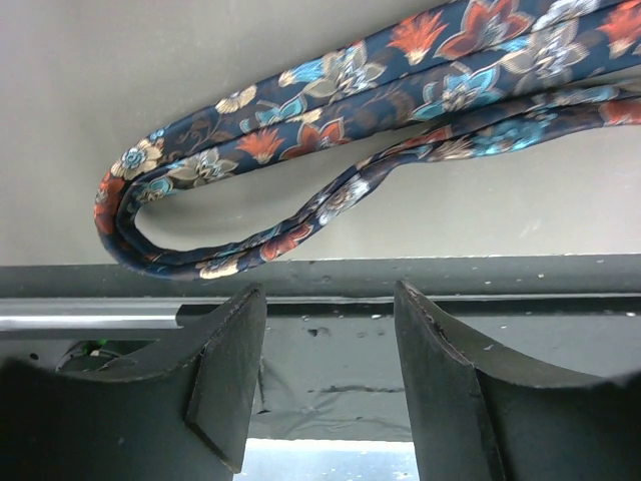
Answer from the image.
1. distance left right from fingers to the long navy floral-print necktie?
(1) left 6.4cm
(2) right 6.4cm
2
2. Along the approach axis only, how far from the fingertips to the long navy floral-print necktie?
(1) 2.1cm
(2) 4.2cm
(3) 1.1cm
(4) 8.1cm
4
